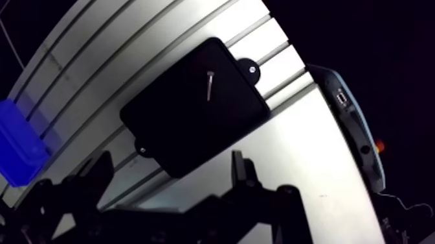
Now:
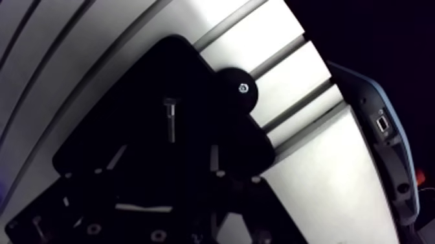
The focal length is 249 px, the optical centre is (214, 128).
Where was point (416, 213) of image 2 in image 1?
[382, 176]
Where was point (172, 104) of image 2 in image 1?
[211, 76]
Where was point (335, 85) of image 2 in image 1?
[308, 71]
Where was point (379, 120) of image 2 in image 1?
[338, 95]
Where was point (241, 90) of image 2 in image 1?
[250, 70]
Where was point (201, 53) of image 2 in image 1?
[229, 49]
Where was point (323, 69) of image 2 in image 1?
[300, 62]
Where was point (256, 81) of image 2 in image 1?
[260, 67]
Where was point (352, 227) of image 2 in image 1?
[329, 181]
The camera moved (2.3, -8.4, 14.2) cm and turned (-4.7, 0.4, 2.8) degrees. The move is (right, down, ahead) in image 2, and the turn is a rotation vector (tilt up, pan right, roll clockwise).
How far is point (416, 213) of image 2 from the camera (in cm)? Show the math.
Same point in image 1: (382, 176)
Lens distortion: too large to triangulate
Depth ≈ 26.7 cm
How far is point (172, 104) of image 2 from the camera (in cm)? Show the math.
Same point in image 1: (211, 76)
Lens distortion: small
Without the rotation = (211, 76) rotated by (4.7, -0.4, -2.8) degrees = (206, 55)
Shift in y = 55 - 104 = -49 px
Pixels from centre = 55 - 128 = -73 px
Depth = (focal length * move down - pixels from centre * move ahead) / shift = (249 * (-8.4) - (-73) * 14.2) / (-49) = (-2091.6 - (-1036.6)) / (-49) = -1055 / (-49) = 21.5 cm
